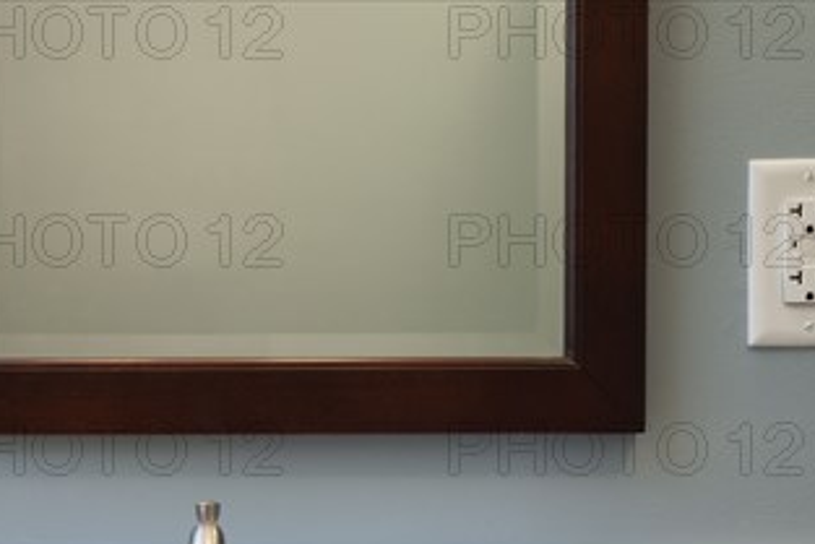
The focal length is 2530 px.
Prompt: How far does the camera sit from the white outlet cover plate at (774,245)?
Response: 1.66 m

